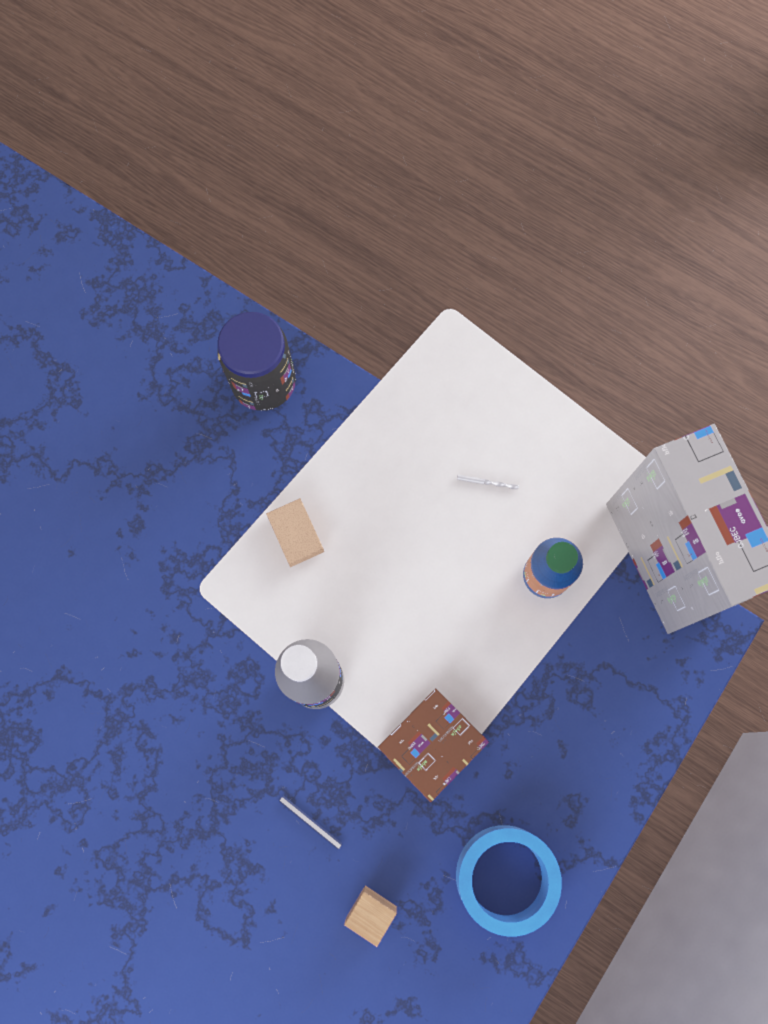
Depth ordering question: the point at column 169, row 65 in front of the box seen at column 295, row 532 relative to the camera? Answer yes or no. no
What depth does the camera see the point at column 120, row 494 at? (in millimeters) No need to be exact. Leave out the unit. 1173
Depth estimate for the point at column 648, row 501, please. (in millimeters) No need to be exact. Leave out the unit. 1025
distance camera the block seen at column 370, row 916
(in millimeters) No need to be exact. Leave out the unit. 1025
